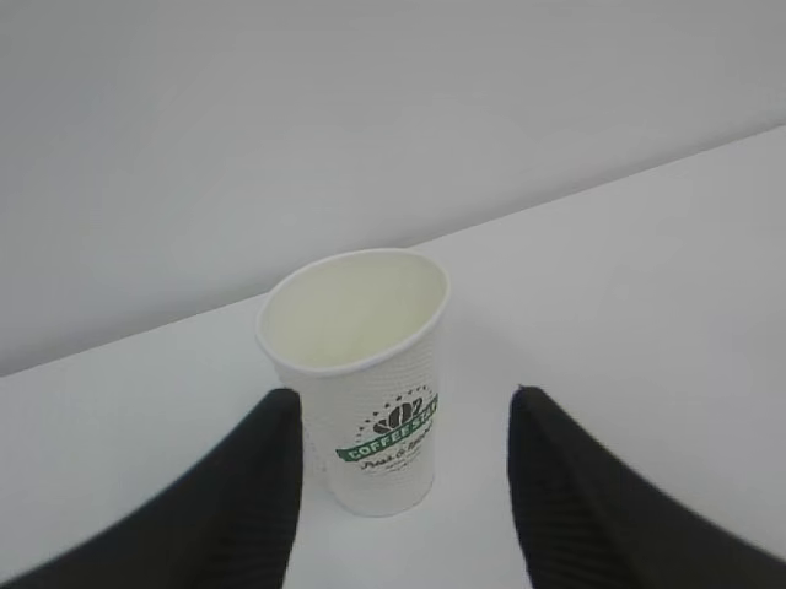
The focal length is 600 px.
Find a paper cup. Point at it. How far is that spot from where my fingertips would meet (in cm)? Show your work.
Where the fingertips would meet: pixel (406, 452), depth ≈ 12.0 cm
Paper cup: pixel (348, 325), depth ≈ 32.1 cm
Ahead = object depth - fingertip depth = 32.1 - 12.0 = 20.1 cm
Right of the fingertips ≈ -2.7 cm
Down from the fingertips ≈ -0.8 cm
Total distance = √(ahead² + right² + down²) = √(20.1² + (-2.7)² + (-0.8)²) = 20.3 cm
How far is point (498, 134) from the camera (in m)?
0.538
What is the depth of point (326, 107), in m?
0.458
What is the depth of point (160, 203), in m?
0.445
